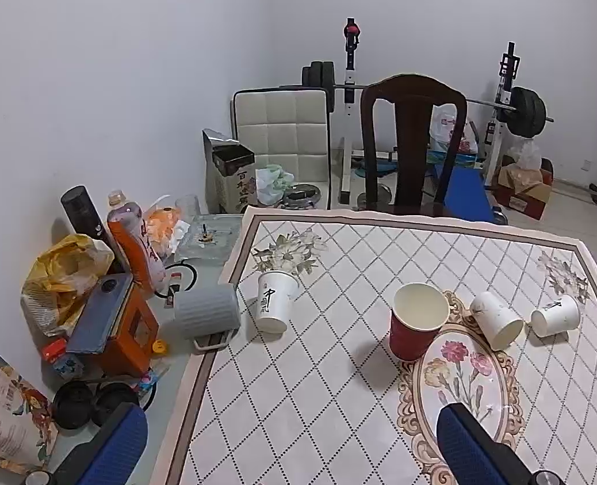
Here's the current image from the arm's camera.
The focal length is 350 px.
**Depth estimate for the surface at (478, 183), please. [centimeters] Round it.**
189 cm.

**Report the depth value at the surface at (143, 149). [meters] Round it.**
0.83 m.

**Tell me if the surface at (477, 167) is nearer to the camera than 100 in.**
Yes.

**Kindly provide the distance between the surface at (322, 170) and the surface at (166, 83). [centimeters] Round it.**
81 cm.

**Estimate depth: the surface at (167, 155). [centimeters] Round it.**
95 cm.

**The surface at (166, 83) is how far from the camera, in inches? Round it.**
35 in.

